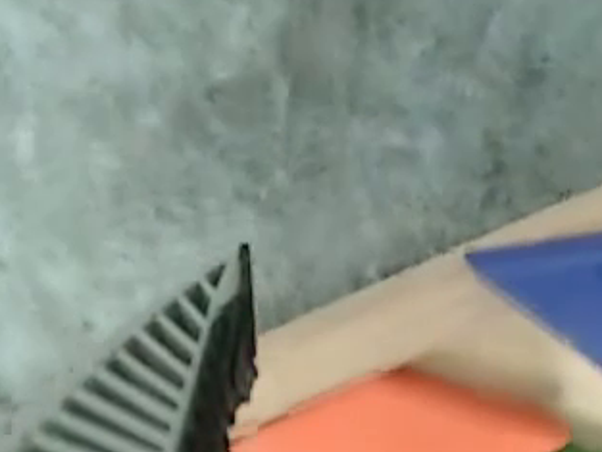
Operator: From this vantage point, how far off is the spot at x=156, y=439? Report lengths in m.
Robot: The depth is 0.091 m.
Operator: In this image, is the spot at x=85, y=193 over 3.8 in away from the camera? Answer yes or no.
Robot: yes
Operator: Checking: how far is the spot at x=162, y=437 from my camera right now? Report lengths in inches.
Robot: That's 3.6 in.
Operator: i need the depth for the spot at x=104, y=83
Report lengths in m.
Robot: I'd say 0.124 m.
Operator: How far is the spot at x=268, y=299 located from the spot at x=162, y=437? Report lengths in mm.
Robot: Close to 44 mm.
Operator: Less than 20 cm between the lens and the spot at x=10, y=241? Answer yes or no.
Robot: yes
